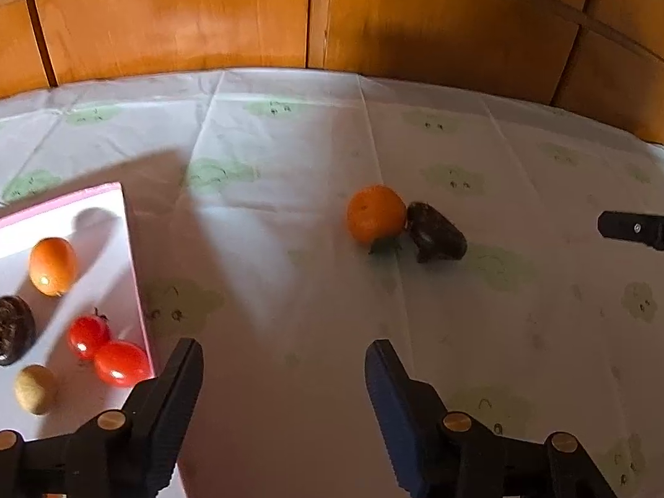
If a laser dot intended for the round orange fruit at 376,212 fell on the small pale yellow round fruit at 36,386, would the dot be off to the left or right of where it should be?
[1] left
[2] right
[1] left
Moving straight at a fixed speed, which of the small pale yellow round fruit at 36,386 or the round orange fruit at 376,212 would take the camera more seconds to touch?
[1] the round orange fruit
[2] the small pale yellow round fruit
[1] the round orange fruit
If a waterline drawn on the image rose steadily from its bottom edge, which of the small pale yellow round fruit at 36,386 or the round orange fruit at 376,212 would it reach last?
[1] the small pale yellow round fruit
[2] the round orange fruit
[2] the round orange fruit
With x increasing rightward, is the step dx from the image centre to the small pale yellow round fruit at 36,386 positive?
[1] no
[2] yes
[1] no
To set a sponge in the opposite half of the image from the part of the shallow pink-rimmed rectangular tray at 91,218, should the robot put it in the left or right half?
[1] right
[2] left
[1] right
